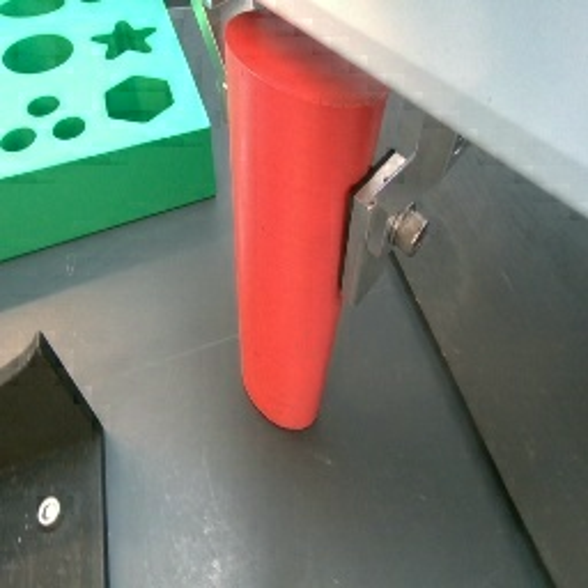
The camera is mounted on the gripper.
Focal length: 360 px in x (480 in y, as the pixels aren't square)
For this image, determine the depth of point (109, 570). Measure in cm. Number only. 17.1
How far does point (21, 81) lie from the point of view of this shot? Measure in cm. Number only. 27.0
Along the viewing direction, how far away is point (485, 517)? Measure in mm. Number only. 193
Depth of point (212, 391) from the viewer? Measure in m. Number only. 0.217
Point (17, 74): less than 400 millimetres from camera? Yep.
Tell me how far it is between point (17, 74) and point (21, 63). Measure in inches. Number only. 1.8
